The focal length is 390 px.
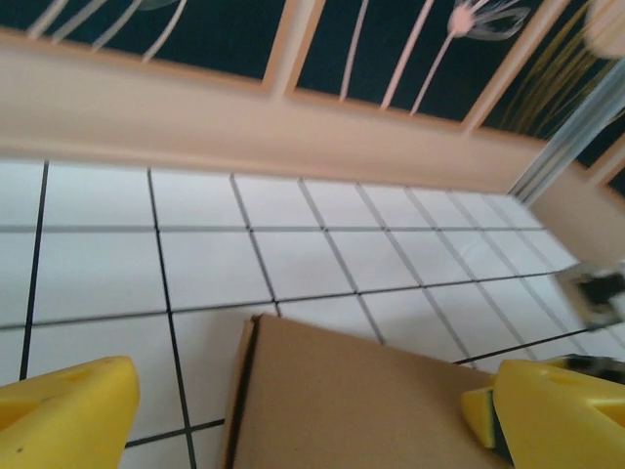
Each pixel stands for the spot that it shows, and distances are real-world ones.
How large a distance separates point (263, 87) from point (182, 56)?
0.099 meters

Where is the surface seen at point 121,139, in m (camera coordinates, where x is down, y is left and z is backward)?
(-0.114, 0.220, -0.447)

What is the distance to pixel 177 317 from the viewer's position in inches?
13.03

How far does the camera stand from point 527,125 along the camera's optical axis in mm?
696

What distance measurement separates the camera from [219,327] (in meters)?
0.339

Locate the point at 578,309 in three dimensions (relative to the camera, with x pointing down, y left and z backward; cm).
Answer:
(4.4, -16.2, -23.2)

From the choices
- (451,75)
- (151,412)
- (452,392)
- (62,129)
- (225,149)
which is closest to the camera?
(151,412)

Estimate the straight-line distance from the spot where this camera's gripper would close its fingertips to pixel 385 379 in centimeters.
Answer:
21.3

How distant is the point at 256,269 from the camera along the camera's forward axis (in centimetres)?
40.2

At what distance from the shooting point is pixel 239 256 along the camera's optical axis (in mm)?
406

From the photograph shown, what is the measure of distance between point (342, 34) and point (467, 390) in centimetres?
40.0

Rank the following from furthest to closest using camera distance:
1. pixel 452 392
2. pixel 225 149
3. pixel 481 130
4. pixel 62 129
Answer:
1. pixel 481 130
2. pixel 225 149
3. pixel 62 129
4. pixel 452 392

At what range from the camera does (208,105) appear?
458 millimetres

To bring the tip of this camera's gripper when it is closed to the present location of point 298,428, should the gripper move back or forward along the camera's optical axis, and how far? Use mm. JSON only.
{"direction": "forward", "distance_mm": 138}

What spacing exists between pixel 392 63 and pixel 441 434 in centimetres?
43.8

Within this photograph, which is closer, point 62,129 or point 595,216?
point 62,129

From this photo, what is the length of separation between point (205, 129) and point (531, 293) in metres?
0.507

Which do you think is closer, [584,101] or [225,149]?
[225,149]

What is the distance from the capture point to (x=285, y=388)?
251 mm

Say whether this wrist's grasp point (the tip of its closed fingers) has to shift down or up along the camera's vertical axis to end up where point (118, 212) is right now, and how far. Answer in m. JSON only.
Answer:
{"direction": "up", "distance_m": 0.059}

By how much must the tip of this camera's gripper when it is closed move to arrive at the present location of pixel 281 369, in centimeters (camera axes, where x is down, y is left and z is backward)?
(5.6, 2.1, -16.8)

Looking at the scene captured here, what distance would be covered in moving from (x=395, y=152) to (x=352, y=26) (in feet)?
0.736

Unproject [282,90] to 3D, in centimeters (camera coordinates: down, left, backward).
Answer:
(-18.2, 3.5, -47.8)

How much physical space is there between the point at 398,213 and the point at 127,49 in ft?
1.323

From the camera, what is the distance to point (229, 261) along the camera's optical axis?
39.7 cm

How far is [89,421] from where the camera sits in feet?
0.247

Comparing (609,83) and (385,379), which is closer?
(385,379)
